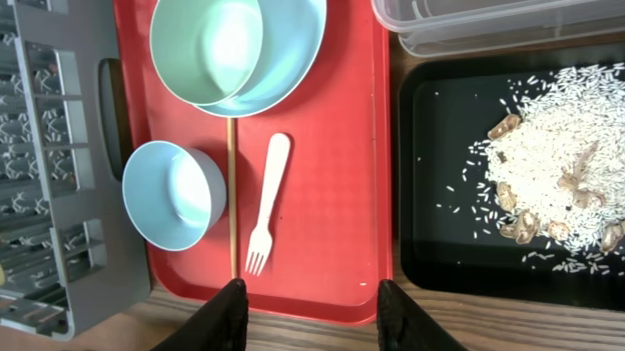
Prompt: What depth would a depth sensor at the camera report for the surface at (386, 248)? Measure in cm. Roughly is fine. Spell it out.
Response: Thirty-one centimetres.

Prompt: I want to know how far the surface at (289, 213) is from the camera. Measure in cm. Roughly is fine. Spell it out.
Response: Thirty-five centimetres.

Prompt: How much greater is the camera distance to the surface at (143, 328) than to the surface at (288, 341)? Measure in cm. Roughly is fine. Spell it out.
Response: Nine centimetres.

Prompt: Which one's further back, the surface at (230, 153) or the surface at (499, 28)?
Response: The surface at (230, 153).

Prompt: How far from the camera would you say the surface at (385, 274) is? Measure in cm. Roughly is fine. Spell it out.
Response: Thirty-one centimetres.

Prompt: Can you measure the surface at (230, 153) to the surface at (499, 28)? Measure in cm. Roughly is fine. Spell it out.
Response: Twenty-seven centimetres.

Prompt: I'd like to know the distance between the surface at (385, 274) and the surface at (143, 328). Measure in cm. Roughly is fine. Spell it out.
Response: Thirty-seven centimetres.

